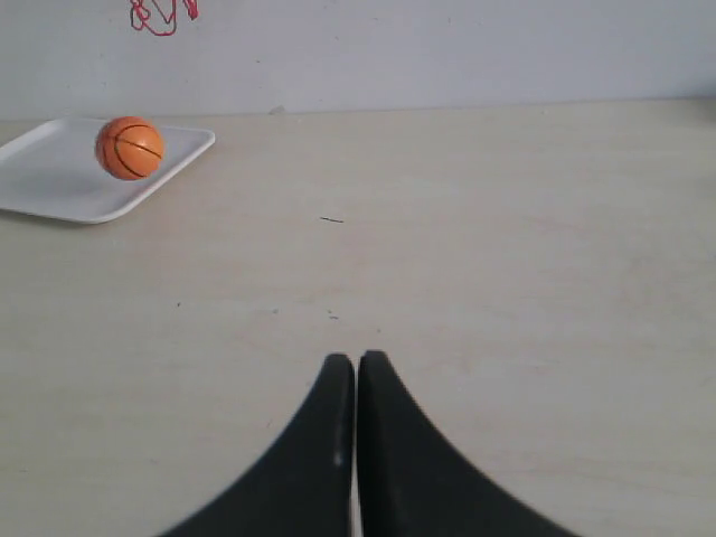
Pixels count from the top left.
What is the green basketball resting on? The basketball is orange, not green; it's on a tray.
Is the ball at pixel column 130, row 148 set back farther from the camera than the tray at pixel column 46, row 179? no
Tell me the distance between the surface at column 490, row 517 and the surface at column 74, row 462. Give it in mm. 302
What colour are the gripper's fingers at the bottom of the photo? Black
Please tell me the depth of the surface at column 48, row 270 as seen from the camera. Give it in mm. 445
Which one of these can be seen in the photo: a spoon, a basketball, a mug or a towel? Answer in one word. Basketball
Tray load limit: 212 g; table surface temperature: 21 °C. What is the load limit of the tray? 212 g
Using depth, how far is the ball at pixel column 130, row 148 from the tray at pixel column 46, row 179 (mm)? 148
